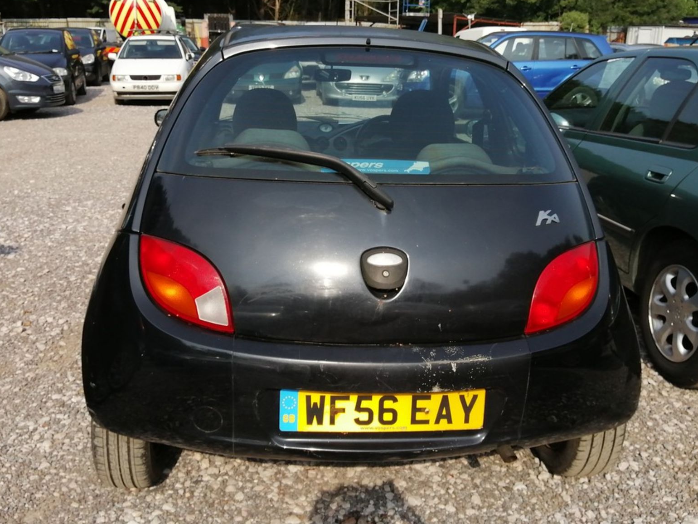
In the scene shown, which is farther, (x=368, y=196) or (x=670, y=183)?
(x=670, y=183)

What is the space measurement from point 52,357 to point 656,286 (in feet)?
9.96

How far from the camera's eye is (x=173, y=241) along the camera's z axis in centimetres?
235

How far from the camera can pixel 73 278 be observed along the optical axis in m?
5.14

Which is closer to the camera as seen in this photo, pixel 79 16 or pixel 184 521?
pixel 184 521

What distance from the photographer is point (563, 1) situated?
58.8 metres

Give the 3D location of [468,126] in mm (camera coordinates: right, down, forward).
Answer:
(450, -509, 2920)

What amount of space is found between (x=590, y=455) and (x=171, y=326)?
61.9 inches

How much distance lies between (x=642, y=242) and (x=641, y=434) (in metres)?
1.05

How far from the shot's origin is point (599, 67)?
5149mm

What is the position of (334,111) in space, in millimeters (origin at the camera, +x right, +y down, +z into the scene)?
(-64, -653, 3353)

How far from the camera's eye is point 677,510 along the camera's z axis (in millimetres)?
2774

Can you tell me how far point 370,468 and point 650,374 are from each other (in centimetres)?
165

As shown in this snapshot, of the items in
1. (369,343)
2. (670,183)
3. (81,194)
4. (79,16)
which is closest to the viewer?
(369,343)

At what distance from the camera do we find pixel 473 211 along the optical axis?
241cm

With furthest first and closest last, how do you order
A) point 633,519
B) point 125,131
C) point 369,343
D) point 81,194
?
point 125,131
point 81,194
point 633,519
point 369,343

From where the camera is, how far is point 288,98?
3019 mm

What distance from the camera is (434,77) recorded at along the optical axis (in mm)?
3030

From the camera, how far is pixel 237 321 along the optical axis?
7.51ft

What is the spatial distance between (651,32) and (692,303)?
4350cm

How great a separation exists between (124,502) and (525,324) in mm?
1526

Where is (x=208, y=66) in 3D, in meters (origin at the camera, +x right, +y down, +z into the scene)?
(-0.53, -0.73, 2.89)

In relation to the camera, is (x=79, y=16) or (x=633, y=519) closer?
(x=633, y=519)
